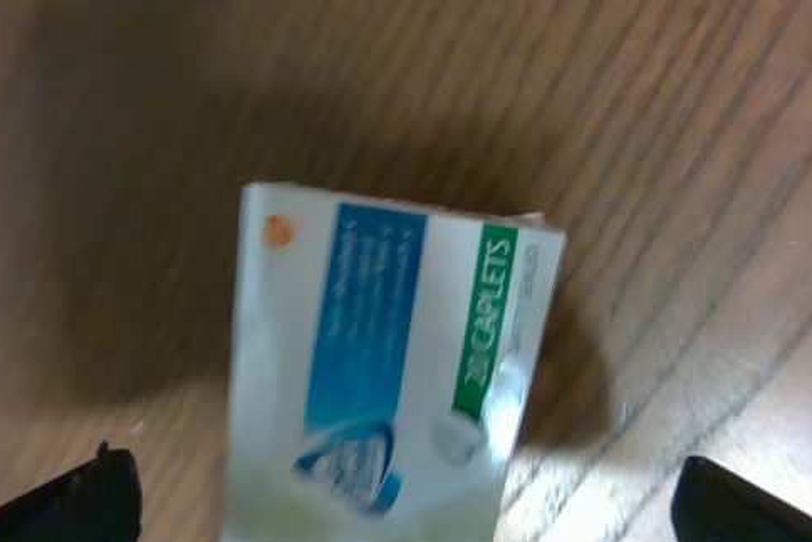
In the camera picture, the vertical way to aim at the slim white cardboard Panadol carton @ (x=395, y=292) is up.
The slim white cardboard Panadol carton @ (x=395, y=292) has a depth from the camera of 8.4 cm.
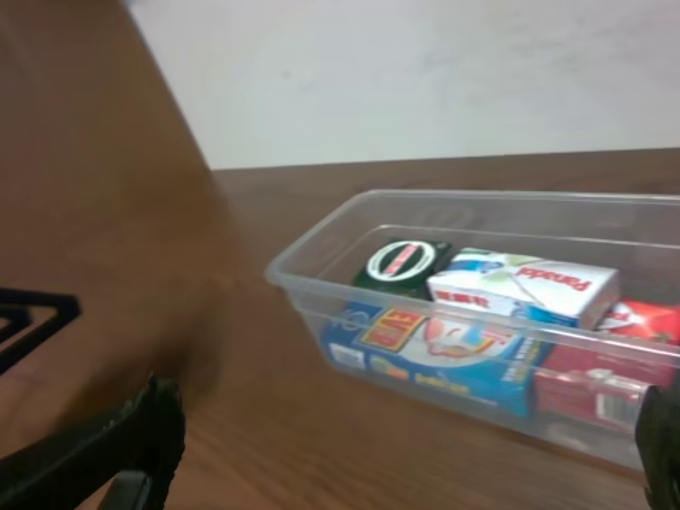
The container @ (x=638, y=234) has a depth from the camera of 28.9 cm.
